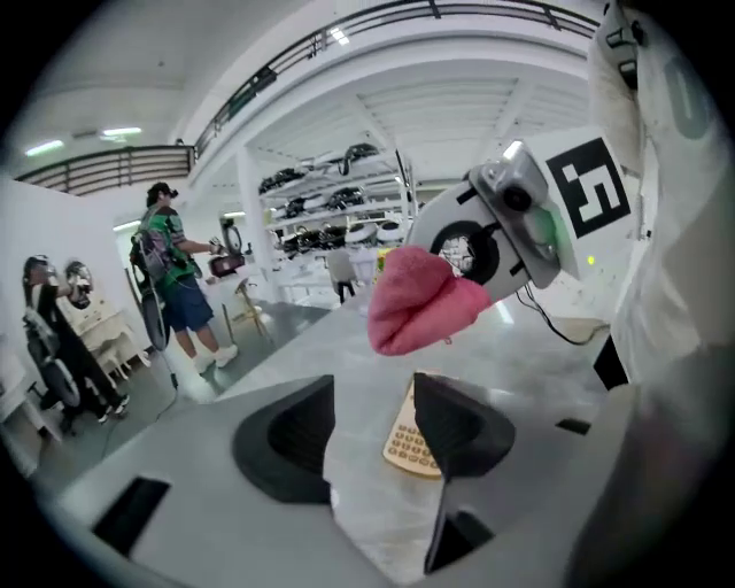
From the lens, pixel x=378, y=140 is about 2.415 metres away.
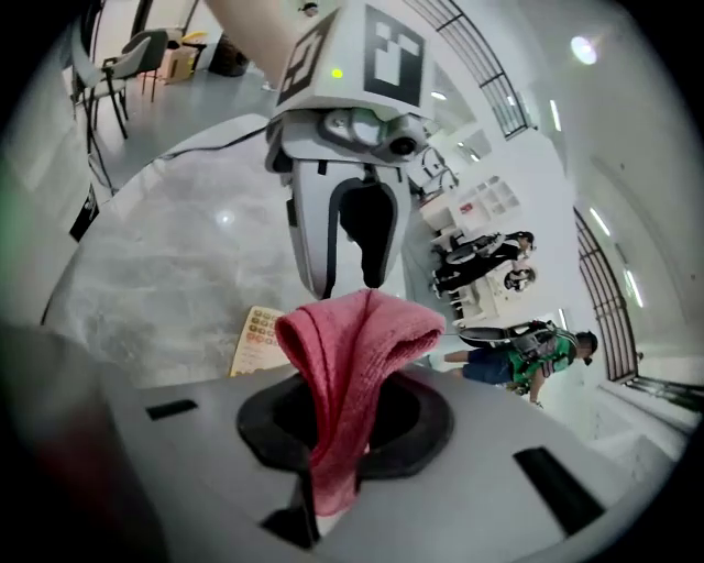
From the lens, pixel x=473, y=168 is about 3.046 metres away.
